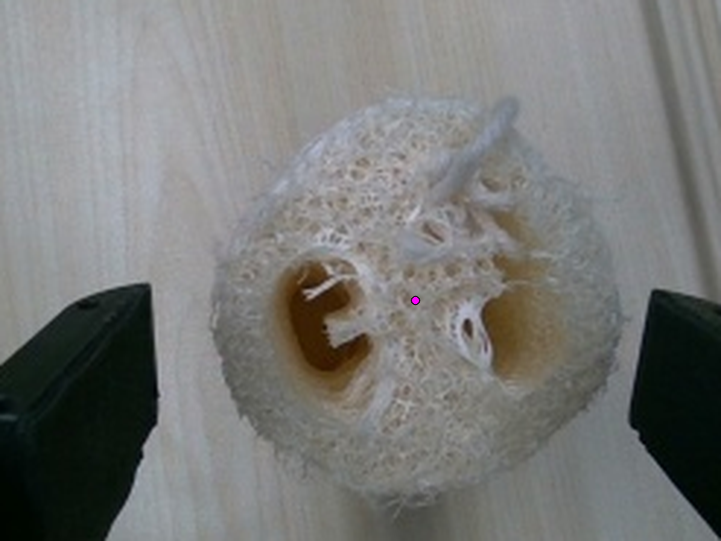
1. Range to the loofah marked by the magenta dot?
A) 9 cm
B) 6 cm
A
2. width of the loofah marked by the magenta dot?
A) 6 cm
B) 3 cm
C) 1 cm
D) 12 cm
A
